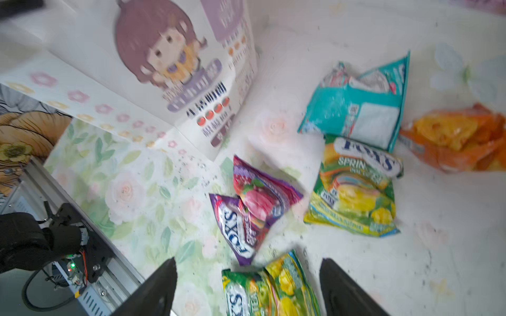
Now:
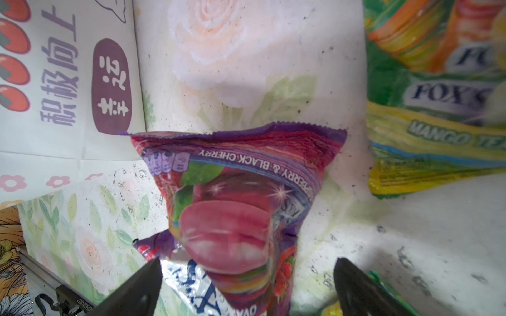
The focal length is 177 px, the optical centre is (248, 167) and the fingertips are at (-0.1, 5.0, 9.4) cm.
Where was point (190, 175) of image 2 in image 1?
[254, 181]
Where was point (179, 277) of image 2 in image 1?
[226, 216]
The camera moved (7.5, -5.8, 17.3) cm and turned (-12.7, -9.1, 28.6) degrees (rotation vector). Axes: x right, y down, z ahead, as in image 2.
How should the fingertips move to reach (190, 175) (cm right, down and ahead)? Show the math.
Same point in image 1: (254, 181)
Lens distortion: small
With the camera's turn undone = (254, 181) rotated by (12.7, 9.1, -28.6) degrees = (278, 131)
Shift in x = 278 - 190 = 88 px
Pixels from centre = 278 - 248 = 30 px
Depth = (focal length × move right - pixels from centre × move ahead) / shift = (177 × 7.5 - 30 × 17.3) / 88 = (1327.5 - 519) / 88 = 808.5 / 88 = 9.2 cm
Right of the camera = (x - centre x) × depth / focal length = (190 - 248) × 9.2 / 177 = -3.0 cm
Down from the camera = (y - centre y) × depth / focal length = (175 - 167) × 9.2 / 177 = 0.4 cm
Offset = (right, down, depth) - fingertips = (-3.0, 0.4, 9.2) - (-0.1, 5.0, 9.4) = (-2.9, -4.6, -0.2) cm
Between the fingers? no
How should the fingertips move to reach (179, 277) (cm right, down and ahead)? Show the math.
Same point in image 1: (226, 216)
Lens distortion: small
With the camera's turn undone = (226, 216) rotated by (12.7, 9.1, -28.6) degrees = (269, 175)
Shift in y = 175 - 277 = -102 px
Pixels from centre = 175 - 167 = 8 px
Depth = (focal length × move down - pixels from centre × move ahead) / shift = (177 × (-5.8) - 8 × 17.3) / (-102) = (-1026.6 - 138.4) / (-102) = -1165 / (-102) = 11.4 cm
Right of the camera ≈ -4.4 cm
Down from the camera ≈ 6.6 cm
Offset = (right, down, depth) - fingertips = (-4.4, 6.6, 11.4) - (-0.1, 5.0, 9.4) = (-4.3, 1.6, 2.0) cm
Between the fingers? no
